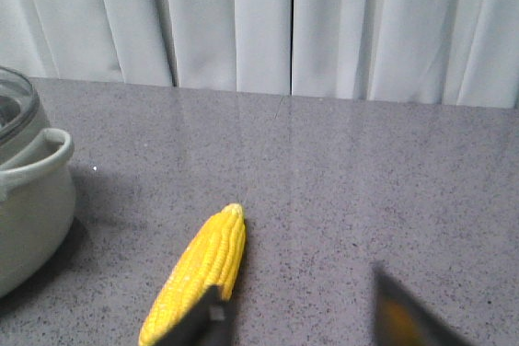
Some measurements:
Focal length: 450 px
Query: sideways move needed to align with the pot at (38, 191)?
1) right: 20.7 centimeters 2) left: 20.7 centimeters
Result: 2)
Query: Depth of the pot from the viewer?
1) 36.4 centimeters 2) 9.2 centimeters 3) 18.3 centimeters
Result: 1)
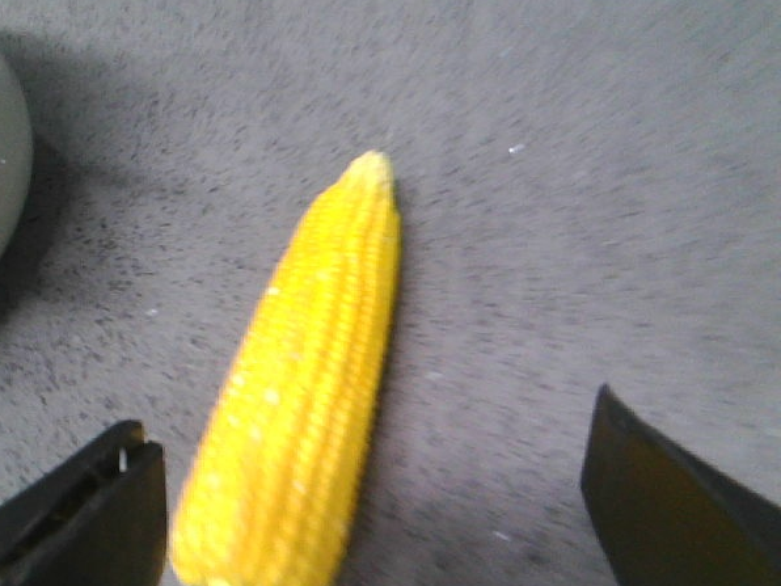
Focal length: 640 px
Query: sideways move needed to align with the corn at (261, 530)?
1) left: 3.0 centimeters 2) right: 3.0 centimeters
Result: 1)
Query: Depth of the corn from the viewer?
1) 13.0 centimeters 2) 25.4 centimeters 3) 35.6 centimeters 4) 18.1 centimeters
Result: 4)
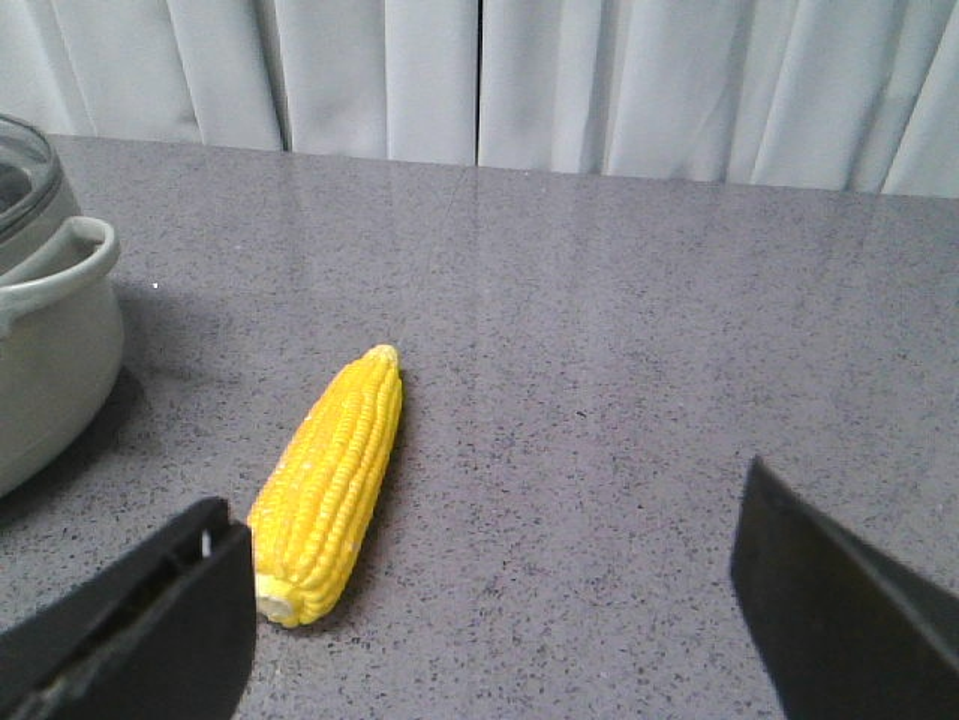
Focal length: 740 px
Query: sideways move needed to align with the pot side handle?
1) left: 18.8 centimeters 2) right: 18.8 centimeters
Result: 1)
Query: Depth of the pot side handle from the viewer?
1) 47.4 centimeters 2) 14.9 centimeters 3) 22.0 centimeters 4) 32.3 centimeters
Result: 4)
